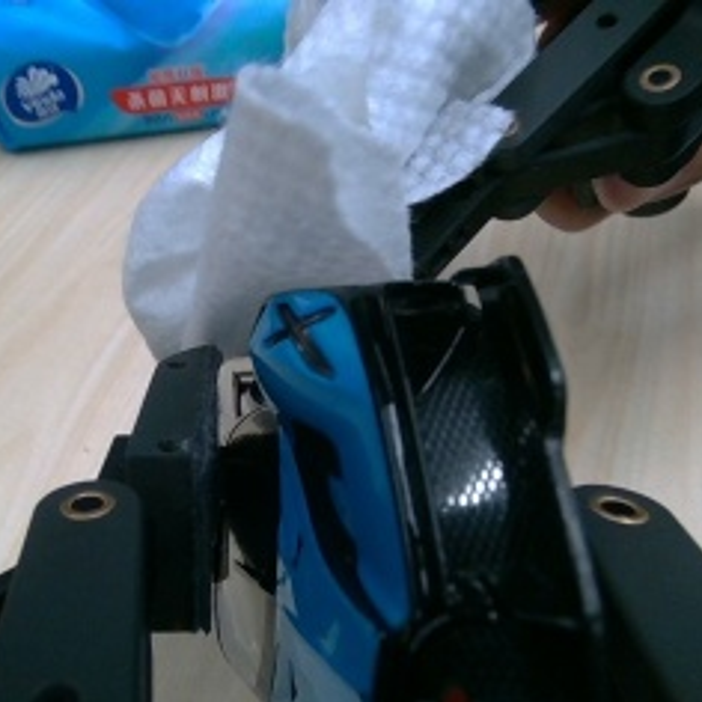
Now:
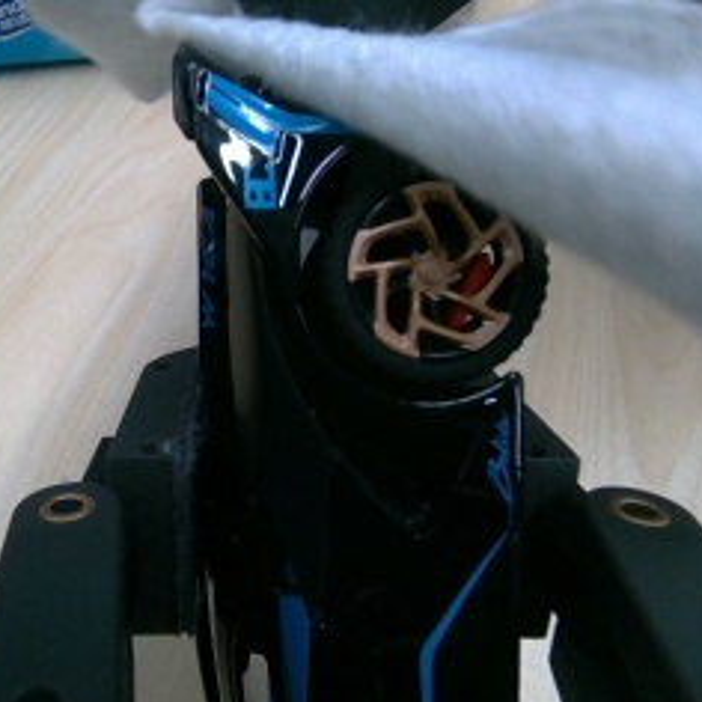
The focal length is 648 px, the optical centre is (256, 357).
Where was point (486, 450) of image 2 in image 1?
moved
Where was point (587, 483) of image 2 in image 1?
hidden
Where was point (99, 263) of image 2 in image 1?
[115, 290]
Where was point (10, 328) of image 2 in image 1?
[43, 341]
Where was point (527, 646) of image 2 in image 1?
hidden
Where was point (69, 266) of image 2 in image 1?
[91, 293]
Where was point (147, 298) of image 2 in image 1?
hidden
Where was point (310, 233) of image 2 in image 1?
moved
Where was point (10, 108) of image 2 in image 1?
[44, 177]
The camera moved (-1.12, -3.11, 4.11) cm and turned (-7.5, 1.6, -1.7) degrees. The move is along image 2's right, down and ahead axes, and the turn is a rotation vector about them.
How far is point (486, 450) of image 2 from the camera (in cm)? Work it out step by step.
Match in image 1: it moved, so can't triangulate
Depth ≈ 7.0 cm
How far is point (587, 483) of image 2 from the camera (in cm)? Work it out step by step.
Match in image 1: hidden, so can't triangulate
Depth ≈ 16.8 cm
